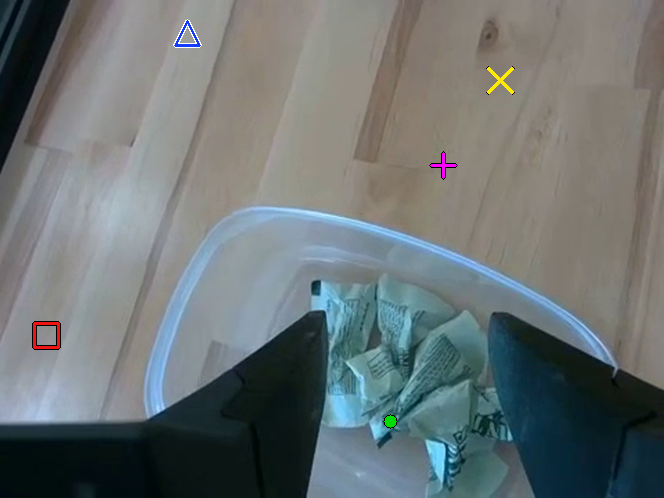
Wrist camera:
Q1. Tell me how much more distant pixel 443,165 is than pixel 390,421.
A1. 3.1 centimeters.

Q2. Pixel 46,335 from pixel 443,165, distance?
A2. 21.9 centimeters.

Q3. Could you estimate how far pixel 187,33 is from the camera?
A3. 26.0 centimeters.

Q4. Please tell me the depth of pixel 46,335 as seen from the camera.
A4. 24.5 centimeters.

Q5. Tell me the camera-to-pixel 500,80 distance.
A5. 18.6 centimeters.

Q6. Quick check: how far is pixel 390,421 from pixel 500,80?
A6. 14.5 centimeters.

